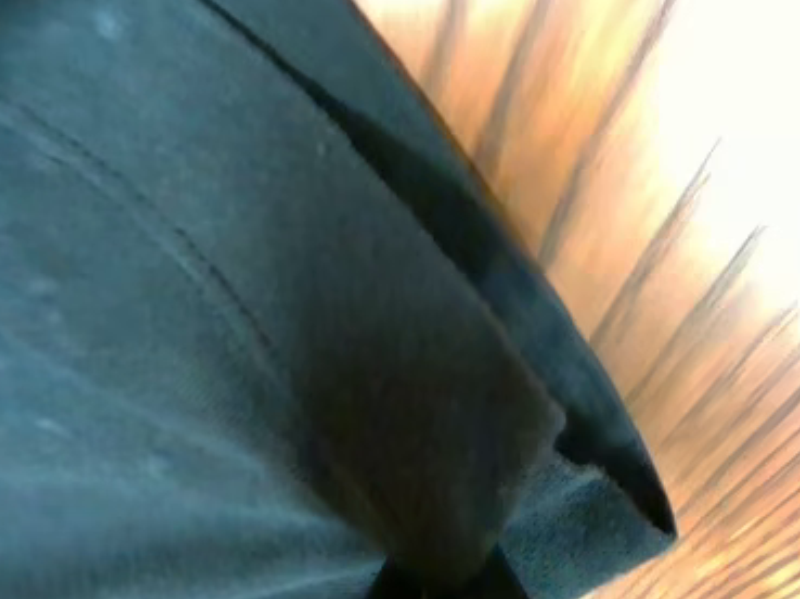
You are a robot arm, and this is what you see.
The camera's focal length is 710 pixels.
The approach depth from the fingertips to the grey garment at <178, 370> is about 12mm.
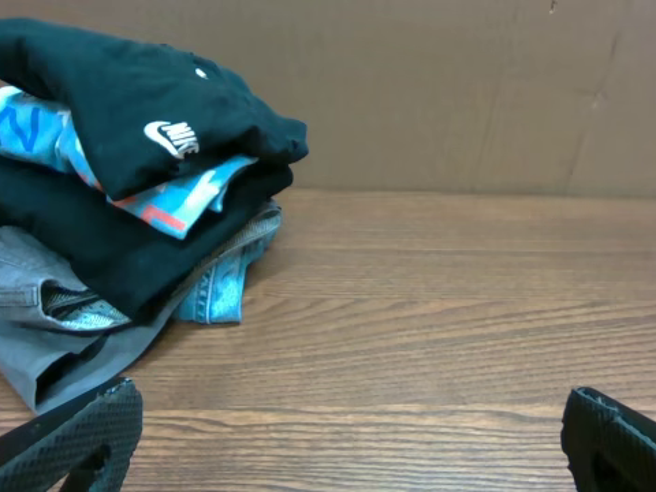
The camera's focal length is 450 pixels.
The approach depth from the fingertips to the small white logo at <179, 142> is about 202mm.
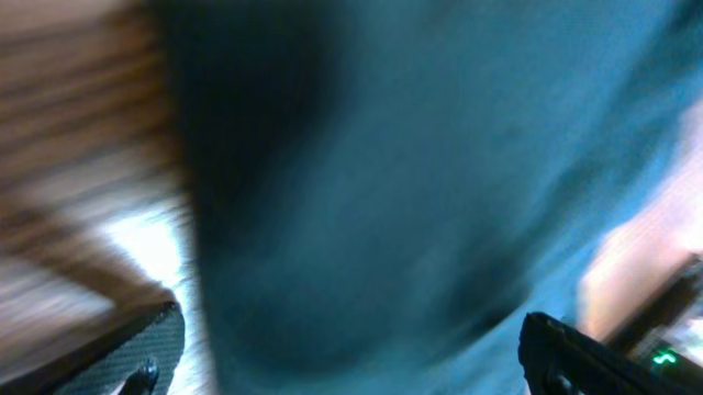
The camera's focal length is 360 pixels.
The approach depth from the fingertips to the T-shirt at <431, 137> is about 42mm.
